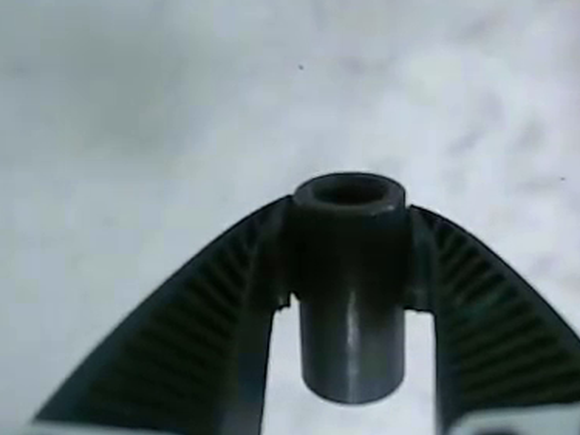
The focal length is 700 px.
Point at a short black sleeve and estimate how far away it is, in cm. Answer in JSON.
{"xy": [351, 299], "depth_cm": 12.1}
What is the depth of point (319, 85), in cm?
17.1
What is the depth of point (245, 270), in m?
0.113
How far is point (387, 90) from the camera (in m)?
0.174
